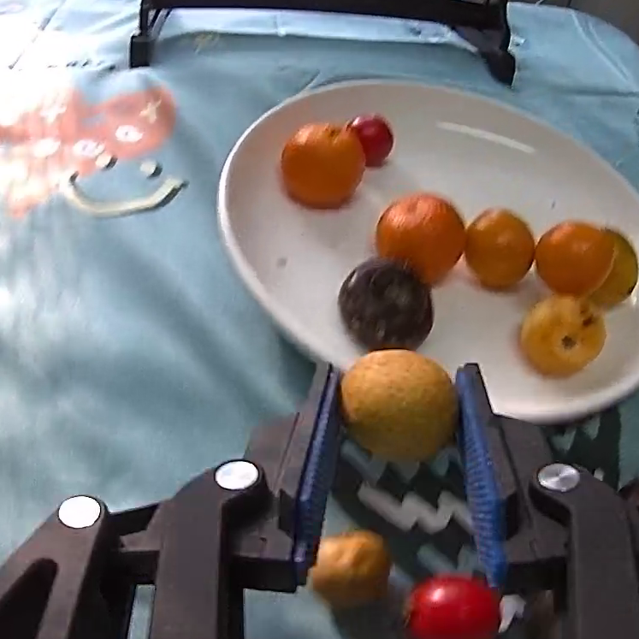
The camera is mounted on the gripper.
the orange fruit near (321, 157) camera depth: 0.271 metres
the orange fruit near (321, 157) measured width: 0.046 metres
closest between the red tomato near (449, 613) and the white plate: the red tomato
